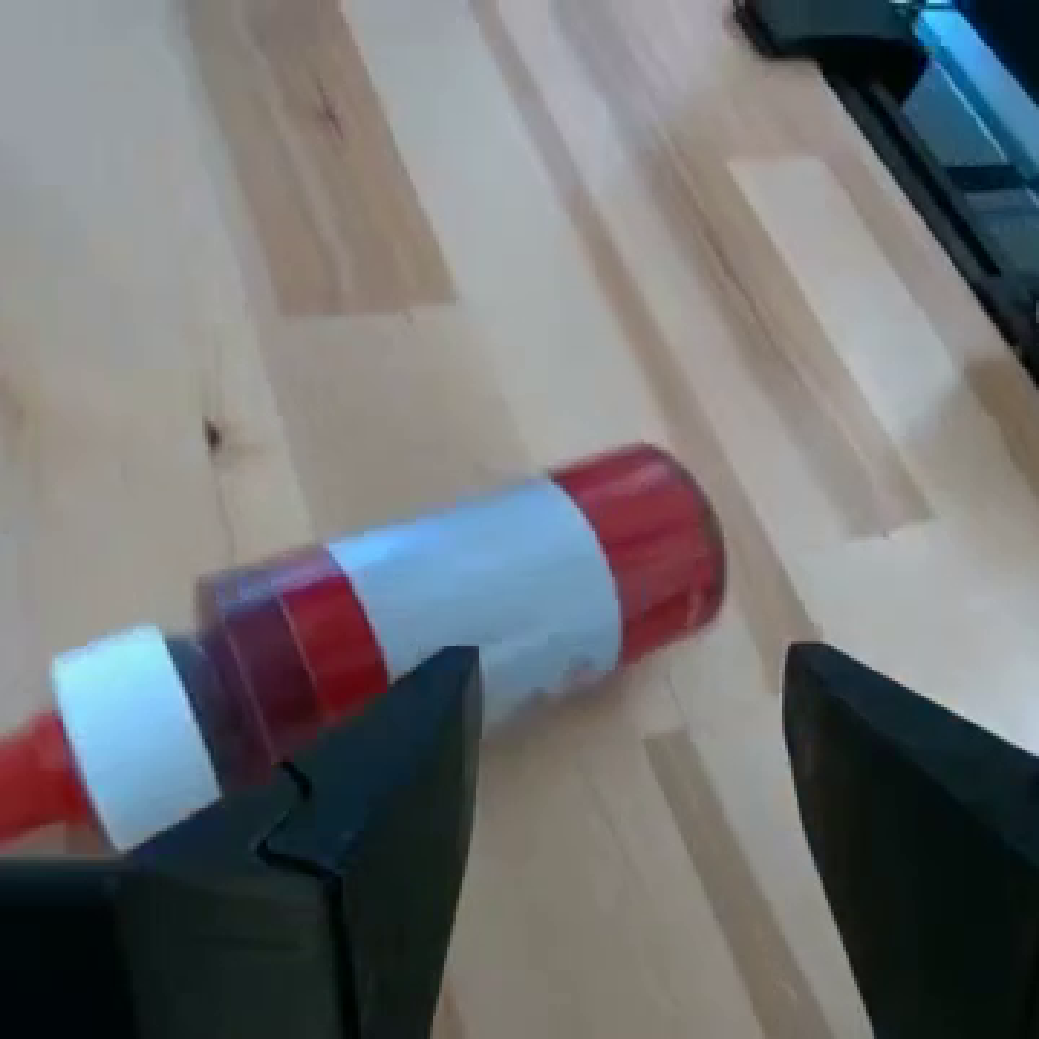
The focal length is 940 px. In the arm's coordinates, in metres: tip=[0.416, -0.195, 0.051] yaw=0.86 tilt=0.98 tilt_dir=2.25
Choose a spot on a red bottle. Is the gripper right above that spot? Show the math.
Red bottle: at (494, 590)
Where the gripper would land: (536, 823)
Offset right in the picture ≈ -0.014 m
Offset up in the picture ≈ 0.022 m
Picture right, in the arm's axes = (cos(yaw), sin(yaw)) = (cos(0.86), sin(0.86)) = (0.652, 0.758)
Picture up, in the arm's axes = (-sin(yaw), cos(yaw)) = (-0.758, 0.652)
Move = offset right × picture right + offset up × picture up = -0.014 × (0.652, 0.758) + 0.022 × (-0.758, 0.652) = (-0.026, 0.004) m
Goal = tip + move = (0.416, -0.195) + (-0.026, 0.004) = (0.390, -0.191) m
Distance to move = √((-0.026)² + 0.004²) = 0.026 m
Lined up (within 0.02 m)? 0.026 ≥ 0.02, so no
